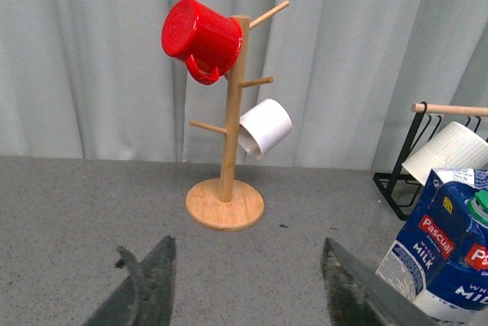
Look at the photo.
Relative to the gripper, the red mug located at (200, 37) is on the left.
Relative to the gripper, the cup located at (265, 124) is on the right.
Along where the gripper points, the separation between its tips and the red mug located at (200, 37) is 13 in.
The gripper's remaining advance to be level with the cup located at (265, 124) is 15 in.
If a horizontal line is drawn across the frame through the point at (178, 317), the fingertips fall above it.
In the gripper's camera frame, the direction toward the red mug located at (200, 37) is up.
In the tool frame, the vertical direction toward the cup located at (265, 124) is down.
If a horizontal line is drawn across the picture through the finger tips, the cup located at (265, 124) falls above it.
